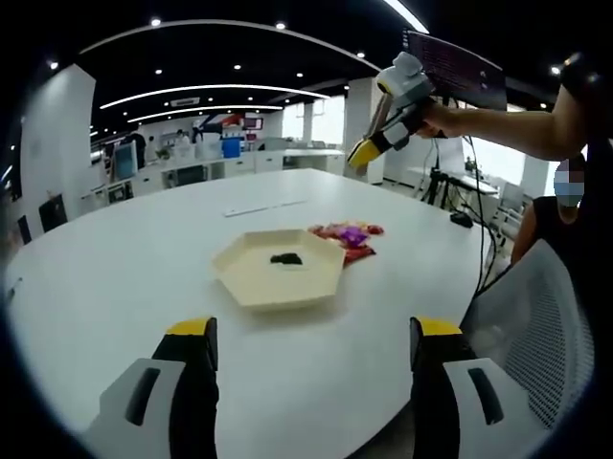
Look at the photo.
Question: Okay, the surface at (284,143) versus the cream hexagonal tray near (251,279): which one's closer to the camera? Tell me briefly.
Answer: The cream hexagonal tray near (251,279).

Question: What's the camera depth reading for the white table near (144,268) in cm? Tell me briefly.
Answer: Estimated at 29 centimeters.

Question: Which is closest to the camera between the surface at (392,221) and the surface at (240,167)? Tell me briefly.
Answer: Should be the surface at (392,221).

Question: In three-dimensional space, how far apart are the cream hexagonal tray near (251,279) and the white table near (144,268) in cm? Tell me briefly.
Answer: Somewhere around 24 centimeters.

Question: Check: the surface at (204,98) nearer than 300 centimeters to camera?
Answer: nope

Question: Distance from camera to the surface at (485,192): does it exceed 32 centimeters?
Answer: yep

